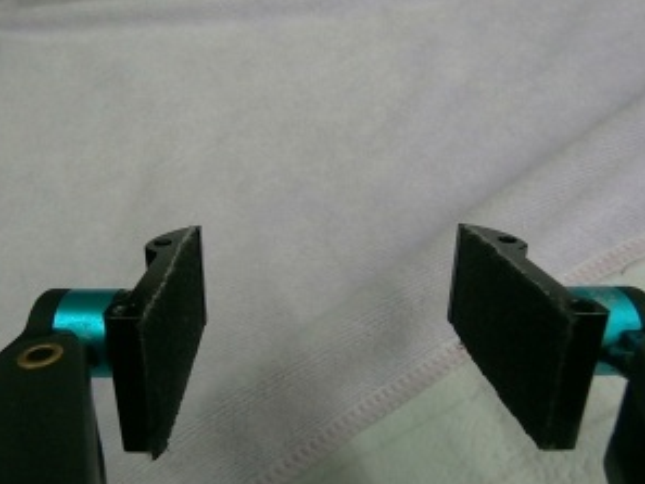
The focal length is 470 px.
How far is the spot at pixel 313,68 away from the spot at pixel 170,48, in centimetres?
8.2
What's the difference between how far the spot at pixel 122,27 is and how far the spot at pixel 313,68 is from the camera, in centimetres?
3.9
Out of the spot at pixel 565,419 and the spot at pixel 335,476, which is closer in?
spot at pixel 565,419
i need the depth for the spot at pixel 170,48
(in centimetres)
24.3
Depth to the spot at pixel 124,324, please. (in centimetres)
6.7
